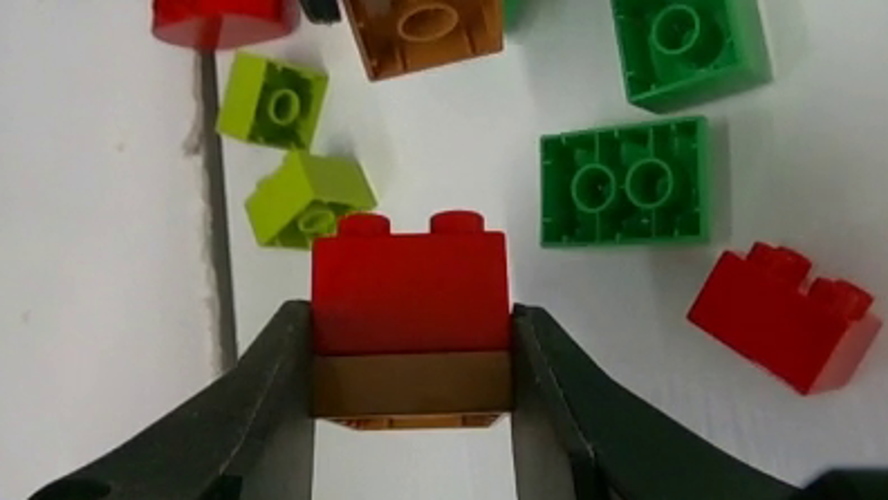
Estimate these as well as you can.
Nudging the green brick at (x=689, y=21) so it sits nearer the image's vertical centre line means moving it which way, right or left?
left

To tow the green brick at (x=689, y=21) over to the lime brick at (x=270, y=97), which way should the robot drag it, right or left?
left

